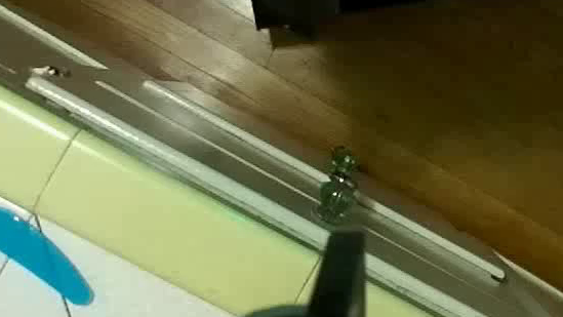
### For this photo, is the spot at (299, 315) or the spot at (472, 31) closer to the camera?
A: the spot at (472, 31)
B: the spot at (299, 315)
B

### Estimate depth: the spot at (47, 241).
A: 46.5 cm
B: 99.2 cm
A

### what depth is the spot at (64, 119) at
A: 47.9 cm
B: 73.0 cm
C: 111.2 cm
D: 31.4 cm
A

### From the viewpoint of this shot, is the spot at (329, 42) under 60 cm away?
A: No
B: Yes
A

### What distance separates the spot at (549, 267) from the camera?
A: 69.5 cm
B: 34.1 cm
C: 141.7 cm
C

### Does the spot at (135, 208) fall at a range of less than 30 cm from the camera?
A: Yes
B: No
B

